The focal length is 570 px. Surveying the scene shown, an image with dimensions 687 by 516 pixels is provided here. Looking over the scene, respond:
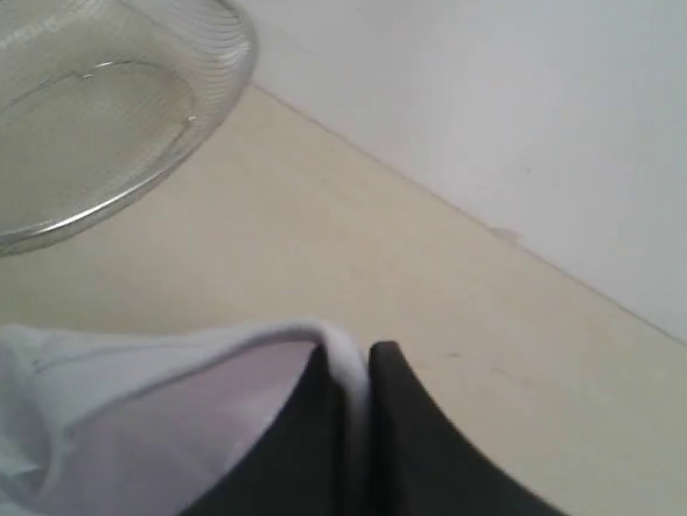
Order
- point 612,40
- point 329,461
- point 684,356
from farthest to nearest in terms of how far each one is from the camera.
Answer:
point 684,356, point 612,40, point 329,461

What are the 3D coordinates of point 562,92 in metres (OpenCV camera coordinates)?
(0.135, -0.102, 0.350)

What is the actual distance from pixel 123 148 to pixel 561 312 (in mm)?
358

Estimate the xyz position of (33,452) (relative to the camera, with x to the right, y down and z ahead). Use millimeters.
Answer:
(-163, 102, 313)

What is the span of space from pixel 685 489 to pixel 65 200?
44.8 centimetres

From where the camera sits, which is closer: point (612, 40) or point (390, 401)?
point (390, 401)

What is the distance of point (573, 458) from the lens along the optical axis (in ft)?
1.186

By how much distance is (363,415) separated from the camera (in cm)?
10.4

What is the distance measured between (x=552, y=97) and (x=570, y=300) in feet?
0.529

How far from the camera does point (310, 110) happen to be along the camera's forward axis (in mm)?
495

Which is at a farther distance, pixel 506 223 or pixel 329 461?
pixel 506 223

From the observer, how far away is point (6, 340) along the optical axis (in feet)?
1.124

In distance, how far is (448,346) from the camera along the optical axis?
0.395 metres

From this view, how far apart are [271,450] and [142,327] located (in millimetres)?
307

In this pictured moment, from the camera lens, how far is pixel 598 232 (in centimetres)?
40.0

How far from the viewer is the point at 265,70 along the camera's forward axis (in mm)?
496

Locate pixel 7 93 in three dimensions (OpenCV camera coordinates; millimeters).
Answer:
(-268, -131, 463)

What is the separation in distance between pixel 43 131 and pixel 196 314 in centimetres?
20.3

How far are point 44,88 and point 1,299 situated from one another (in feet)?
0.672

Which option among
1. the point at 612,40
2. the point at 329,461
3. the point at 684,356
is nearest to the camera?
the point at 329,461

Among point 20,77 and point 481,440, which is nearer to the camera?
point 481,440

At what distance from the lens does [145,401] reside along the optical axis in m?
0.334

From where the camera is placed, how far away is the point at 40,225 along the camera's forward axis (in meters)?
0.394
